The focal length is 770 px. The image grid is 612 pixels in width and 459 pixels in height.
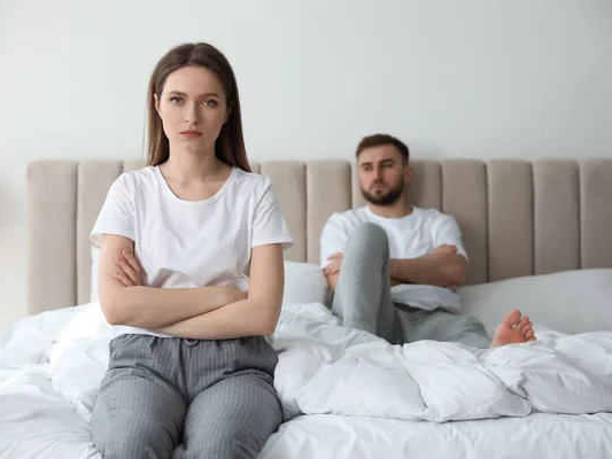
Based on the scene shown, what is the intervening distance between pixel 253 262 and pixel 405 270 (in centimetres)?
112

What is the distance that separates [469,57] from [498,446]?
82.7 inches

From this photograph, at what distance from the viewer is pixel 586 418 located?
1.50m

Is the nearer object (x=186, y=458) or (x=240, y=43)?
(x=186, y=458)

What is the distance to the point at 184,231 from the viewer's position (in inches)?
64.9

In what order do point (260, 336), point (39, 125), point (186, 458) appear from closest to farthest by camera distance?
point (186, 458), point (260, 336), point (39, 125)

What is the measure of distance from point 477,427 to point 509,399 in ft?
0.29

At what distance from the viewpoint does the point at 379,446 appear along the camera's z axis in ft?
4.64

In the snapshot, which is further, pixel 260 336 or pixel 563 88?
pixel 563 88

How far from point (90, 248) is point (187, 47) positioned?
1.42 meters

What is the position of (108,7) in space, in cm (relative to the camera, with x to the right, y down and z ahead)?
(-80, -90, 314)

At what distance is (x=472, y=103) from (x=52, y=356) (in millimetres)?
1946

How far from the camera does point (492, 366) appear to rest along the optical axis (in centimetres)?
162

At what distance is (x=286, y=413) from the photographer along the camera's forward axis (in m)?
1.54

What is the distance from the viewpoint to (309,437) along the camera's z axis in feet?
4.68

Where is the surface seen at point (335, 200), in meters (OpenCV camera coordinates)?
(0.12, -0.11, 2.99)

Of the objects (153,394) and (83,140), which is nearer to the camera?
(153,394)

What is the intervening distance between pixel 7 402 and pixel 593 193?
91.9 inches

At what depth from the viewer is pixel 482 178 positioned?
3.02m

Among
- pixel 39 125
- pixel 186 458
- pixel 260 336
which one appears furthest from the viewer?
pixel 39 125

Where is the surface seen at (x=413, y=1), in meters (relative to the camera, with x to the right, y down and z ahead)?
(0.44, -0.93, 3.17)

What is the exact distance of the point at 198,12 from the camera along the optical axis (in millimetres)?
3147

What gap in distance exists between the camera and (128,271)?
161 centimetres
